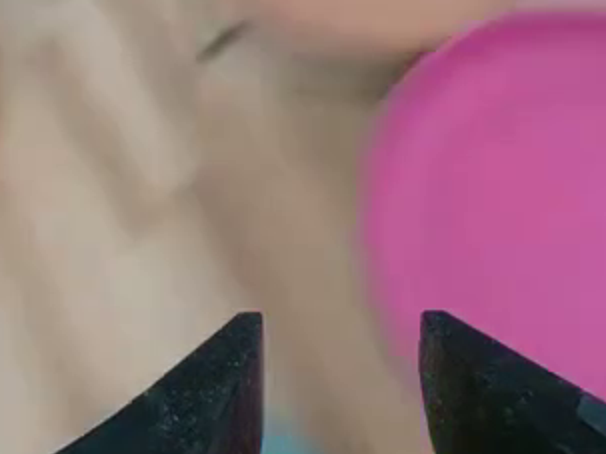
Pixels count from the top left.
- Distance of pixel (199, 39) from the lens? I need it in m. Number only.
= 0.524
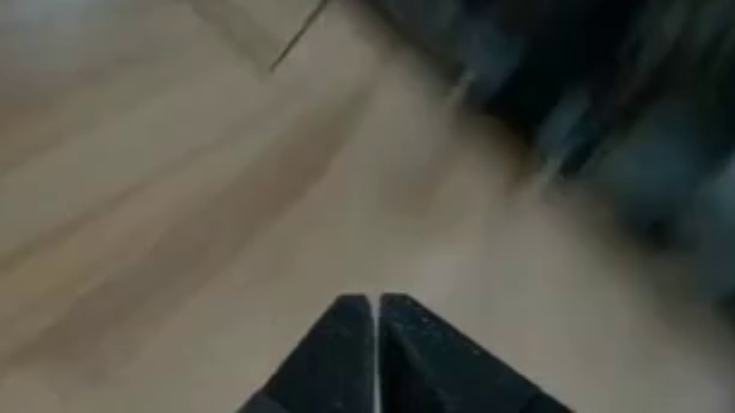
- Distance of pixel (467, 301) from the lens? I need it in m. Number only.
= 0.479
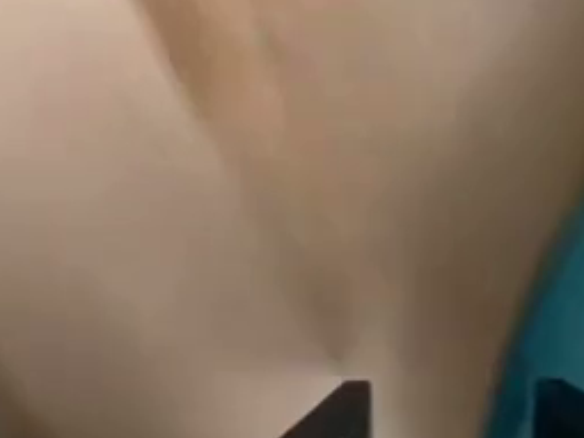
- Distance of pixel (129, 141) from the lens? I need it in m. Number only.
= 0.110
